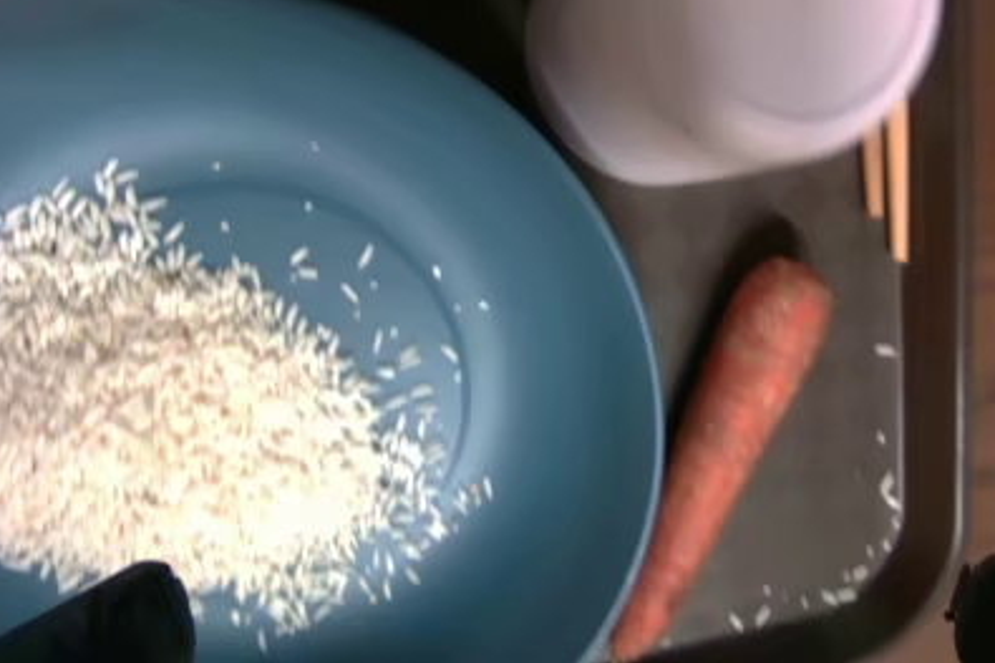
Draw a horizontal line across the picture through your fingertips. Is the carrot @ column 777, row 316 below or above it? The carrot @ column 777, row 316 appears above the fingertips in the picture.
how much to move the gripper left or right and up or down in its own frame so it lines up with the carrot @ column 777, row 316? It's 56 millimetres right and 25 millimetres down in the gripper's frame.
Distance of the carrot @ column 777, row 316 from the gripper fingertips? It's 140 millimetres.
